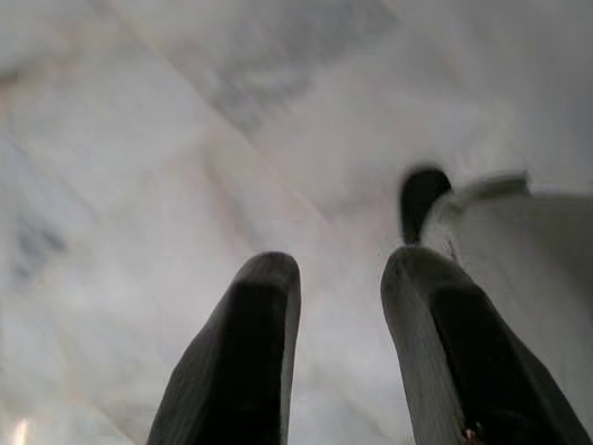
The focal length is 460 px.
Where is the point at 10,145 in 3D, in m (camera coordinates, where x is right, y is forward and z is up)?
(-0.426, 0.696, 0.114)

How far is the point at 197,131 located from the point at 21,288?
1.242 ft

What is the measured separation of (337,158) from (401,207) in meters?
0.11

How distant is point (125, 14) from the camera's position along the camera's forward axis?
65.3 centimetres

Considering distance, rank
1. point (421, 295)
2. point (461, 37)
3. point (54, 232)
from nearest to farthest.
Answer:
point (421, 295), point (461, 37), point (54, 232)

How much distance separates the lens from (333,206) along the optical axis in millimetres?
630

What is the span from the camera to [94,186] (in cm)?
68.0

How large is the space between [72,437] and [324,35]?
723 millimetres

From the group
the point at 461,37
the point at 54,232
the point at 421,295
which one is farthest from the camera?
the point at 54,232

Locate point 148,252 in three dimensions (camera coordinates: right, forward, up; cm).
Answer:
(-21.7, 67.7, -4.6)

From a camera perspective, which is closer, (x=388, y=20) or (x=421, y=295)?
(x=421, y=295)

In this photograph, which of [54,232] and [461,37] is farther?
[54,232]

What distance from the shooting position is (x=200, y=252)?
0.67m

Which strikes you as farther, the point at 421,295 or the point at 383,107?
the point at 383,107

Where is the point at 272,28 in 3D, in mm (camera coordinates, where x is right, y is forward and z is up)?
(-32, 623, 259)

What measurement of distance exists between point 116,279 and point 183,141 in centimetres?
23.1

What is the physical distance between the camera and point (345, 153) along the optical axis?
24.45 inches

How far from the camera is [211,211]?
65.7cm

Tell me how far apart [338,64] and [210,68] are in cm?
17.7

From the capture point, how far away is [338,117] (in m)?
0.62

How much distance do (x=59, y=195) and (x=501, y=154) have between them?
2.062ft

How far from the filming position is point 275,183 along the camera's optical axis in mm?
640

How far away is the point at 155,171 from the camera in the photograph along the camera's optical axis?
66.5 cm
